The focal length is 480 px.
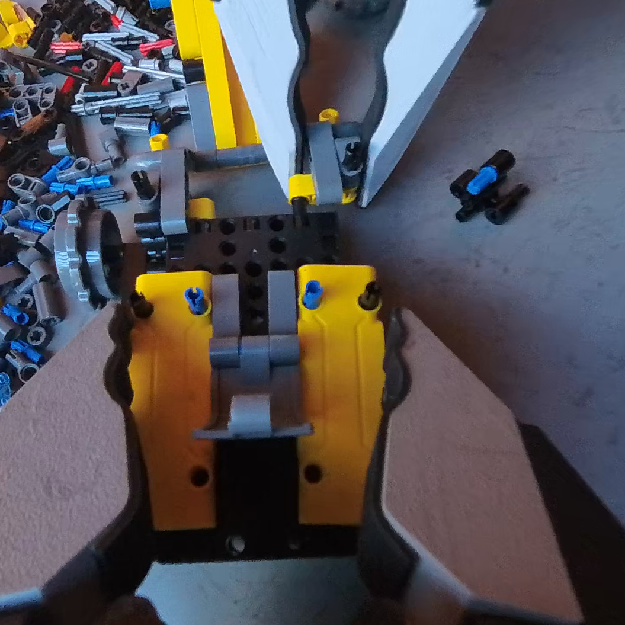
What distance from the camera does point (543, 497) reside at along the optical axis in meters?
0.077

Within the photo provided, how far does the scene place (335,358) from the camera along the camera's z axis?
13.3cm

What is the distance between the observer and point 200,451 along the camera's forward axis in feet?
0.390

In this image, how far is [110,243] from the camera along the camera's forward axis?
159mm

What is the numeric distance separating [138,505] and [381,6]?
0.765 ft

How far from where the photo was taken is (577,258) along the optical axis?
180 mm

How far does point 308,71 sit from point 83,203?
0.121 m

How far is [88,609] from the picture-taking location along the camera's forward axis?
61 mm

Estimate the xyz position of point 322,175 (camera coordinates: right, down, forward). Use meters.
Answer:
(0.001, -0.043, 0.157)

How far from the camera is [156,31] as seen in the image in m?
0.230

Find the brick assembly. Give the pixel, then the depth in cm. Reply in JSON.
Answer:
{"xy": [254, 404], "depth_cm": 11.3}

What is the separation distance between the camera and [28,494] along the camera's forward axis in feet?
0.223

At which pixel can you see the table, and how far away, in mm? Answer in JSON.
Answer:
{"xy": [614, 336], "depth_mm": 168}

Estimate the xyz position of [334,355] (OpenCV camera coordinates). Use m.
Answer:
(0.005, 0.012, 0.133)
